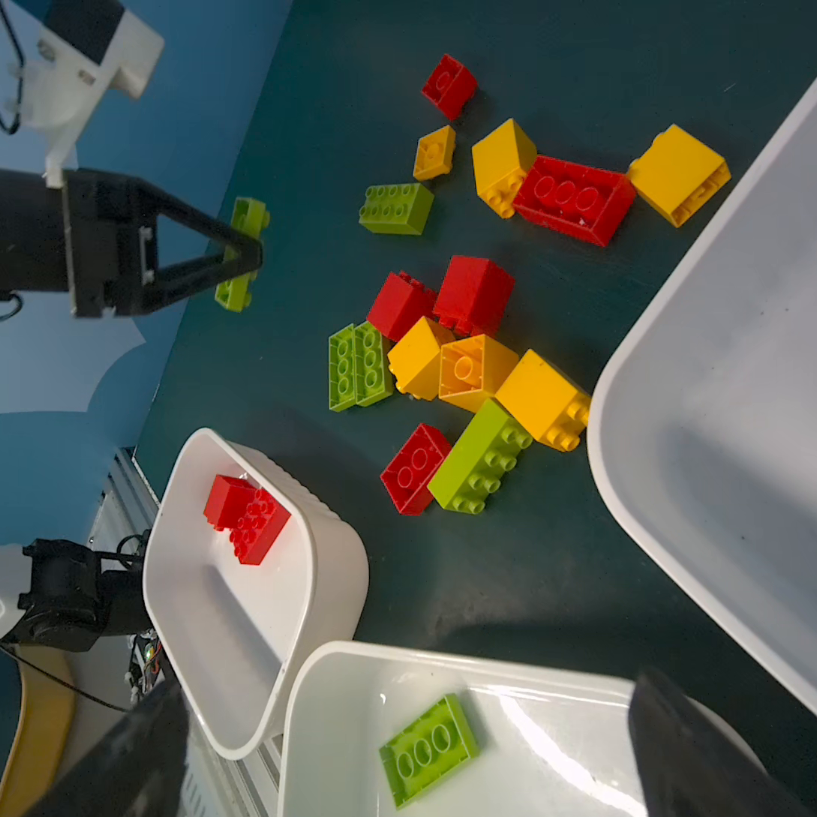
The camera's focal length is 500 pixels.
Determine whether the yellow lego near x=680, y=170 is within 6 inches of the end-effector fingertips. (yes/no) No
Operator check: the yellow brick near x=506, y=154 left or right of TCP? I'd say right.
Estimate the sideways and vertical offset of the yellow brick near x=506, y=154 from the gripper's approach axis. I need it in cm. The gripper should go 7.3 centimetres right and 8.1 centimetres up.
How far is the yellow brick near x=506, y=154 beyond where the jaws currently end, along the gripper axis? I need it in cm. 29.2 centimetres in the pointing direction.
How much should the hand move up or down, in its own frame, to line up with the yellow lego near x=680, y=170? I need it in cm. In the gripper's own frame, the vertical correction needed to align with the yellow lego near x=680, y=170 is 7.5 centimetres up.
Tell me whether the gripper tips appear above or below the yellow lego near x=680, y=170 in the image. The gripper tips appear below the yellow lego near x=680, y=170 in the image.
